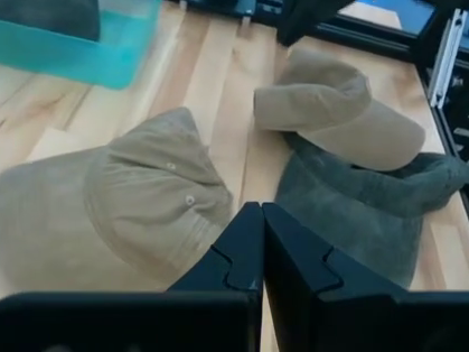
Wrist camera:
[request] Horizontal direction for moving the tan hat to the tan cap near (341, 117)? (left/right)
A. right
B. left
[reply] A
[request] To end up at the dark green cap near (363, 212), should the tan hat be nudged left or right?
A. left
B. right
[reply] B
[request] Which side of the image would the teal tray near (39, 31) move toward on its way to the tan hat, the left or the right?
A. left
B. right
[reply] B
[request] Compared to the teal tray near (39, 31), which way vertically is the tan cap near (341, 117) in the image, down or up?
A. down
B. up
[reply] A
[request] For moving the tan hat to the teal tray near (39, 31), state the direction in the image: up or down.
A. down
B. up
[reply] B
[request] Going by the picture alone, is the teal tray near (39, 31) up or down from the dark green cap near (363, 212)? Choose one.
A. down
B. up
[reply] B
